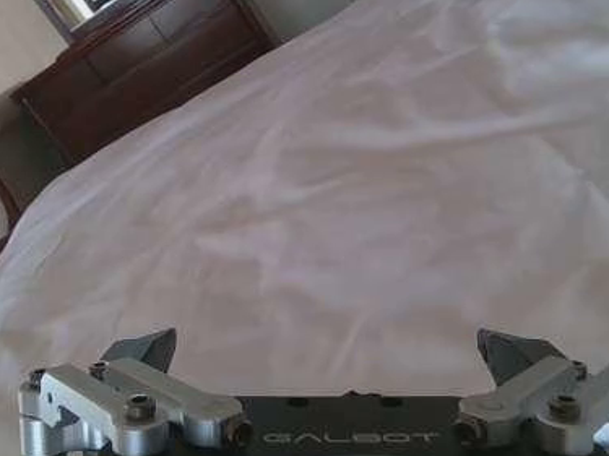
Question: Does pixel x=150, y=21 appear closer to the camera than pixel x=8, y=31 in this picture? Answer in JSON.
Answer: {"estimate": true}

Question: Does pixel x=306, y=12 appear closer to the camera than pixel x=515, y=240 in this picture? Answer in JSON.
Answer: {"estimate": false}

Question: Please report the distance between the lens and pixel x=130, y=77. Report lengths in metres. Answer in JSON.
Answer: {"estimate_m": 2.94}

Question: I need the actual distance from pixel x=515, y=240 to pixel x=239, y=65, not the on-screen one. Report lengths in metres. Answer in JSON.
Answer: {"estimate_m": 2.68}

